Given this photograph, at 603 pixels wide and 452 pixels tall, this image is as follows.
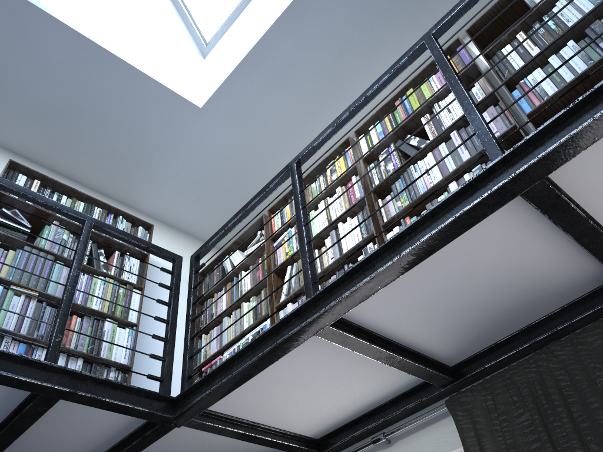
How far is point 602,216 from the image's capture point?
67.9 inches

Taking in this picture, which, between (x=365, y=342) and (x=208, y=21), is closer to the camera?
(x=365, y=342)

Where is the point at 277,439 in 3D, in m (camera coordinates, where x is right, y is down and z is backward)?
(-0.12, 1.18, -2.62)

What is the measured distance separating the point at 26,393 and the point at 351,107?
1.82 metres

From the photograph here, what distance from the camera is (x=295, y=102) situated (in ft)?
12.1

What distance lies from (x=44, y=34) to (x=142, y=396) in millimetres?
2253

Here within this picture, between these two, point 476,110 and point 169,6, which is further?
point 169,6

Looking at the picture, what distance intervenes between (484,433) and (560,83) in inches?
60.7

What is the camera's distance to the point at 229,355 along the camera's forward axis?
345cm

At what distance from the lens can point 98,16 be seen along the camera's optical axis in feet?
11.3

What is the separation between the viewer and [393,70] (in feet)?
7.18

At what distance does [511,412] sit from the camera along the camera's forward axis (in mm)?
2036

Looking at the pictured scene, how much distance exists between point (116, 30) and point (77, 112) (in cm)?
62

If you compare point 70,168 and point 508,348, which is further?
point 70,168

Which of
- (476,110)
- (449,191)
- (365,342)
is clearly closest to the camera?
(476,110)

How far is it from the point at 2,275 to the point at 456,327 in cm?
236

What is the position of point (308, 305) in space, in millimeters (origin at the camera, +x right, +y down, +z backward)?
(27, 371, -1921)

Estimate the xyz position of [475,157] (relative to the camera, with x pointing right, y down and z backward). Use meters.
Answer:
(0.84, -0.23, -2.53)

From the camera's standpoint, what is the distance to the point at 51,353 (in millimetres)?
2090

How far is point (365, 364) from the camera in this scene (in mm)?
2260

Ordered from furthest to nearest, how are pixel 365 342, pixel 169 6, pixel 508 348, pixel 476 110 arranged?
pixel 169 6 → pixel 508 348 → pixel 365 342 → pixel 476 110

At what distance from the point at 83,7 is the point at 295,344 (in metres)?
2.68

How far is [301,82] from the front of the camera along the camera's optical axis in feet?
11.7
